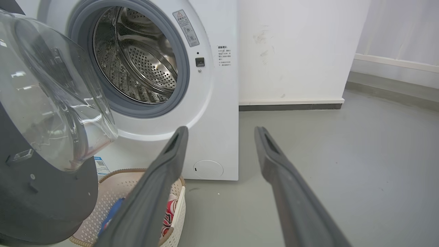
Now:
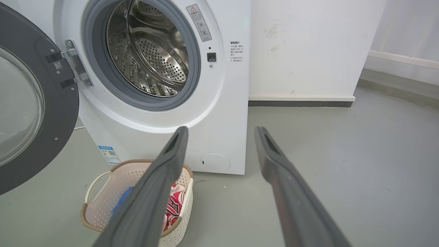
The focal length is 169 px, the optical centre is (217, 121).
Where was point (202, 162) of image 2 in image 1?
[194, 169]
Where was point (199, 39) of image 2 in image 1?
[187, 45]
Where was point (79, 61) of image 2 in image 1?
[66, 69]
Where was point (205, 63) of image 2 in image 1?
[194, 68]
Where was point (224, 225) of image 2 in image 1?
[218, 234]
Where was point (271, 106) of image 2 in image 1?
[263, 111]
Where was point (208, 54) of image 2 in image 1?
[196, 59]
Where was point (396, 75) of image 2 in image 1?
[382, 77]
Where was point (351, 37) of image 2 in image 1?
[337, 42]
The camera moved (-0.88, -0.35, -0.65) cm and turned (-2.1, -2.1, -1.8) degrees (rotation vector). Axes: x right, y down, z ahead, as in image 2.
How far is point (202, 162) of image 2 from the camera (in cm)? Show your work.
Match in image 1: (194, 169)
Lens distortion: small
Without the rotation = (194, 169) rotated by (2.1, 2.1, 1.8) degrees = (199, 162)
Shift in x = 199 - 202 = -3 px, too small to triangulate
Depth ≈ 66.0 cm
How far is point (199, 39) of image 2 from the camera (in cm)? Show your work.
Match in image 1: (187, 45)
Lens distortion: small
Without the rotation = (187, 45) rotated by (2.1, 2.1, 1.8) degrees = (195, 37)
Shift in x = 195 - 199 = -4 px, too small to triangulate
Depth ≈ 42.1 cm
